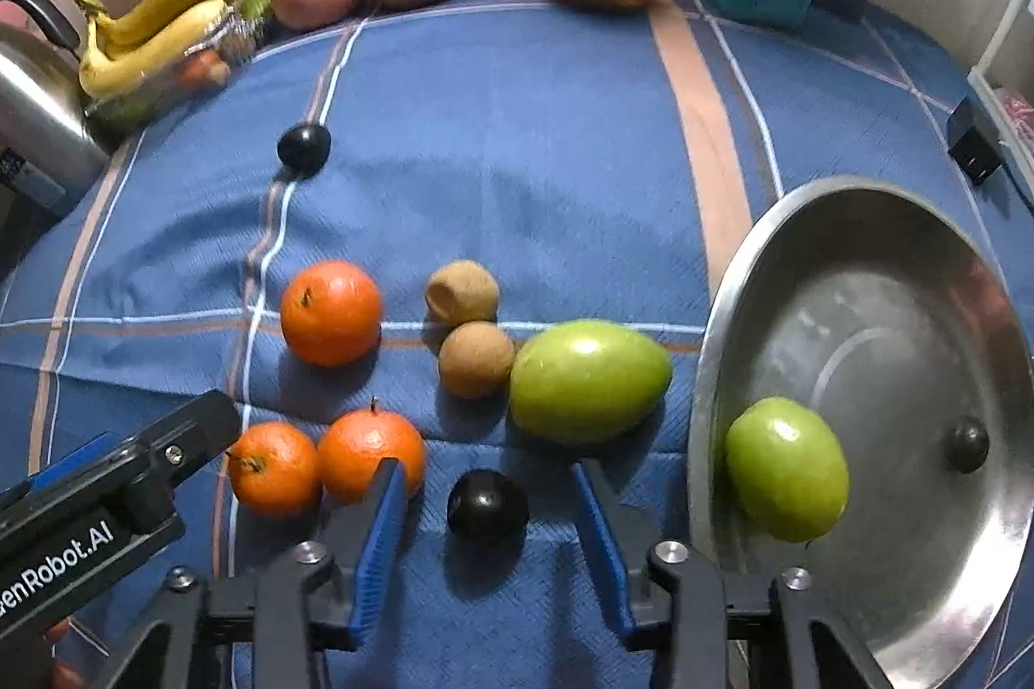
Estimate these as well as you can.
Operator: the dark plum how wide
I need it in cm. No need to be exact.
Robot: 3 cm
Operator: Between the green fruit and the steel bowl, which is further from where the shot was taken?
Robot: The steel bowl
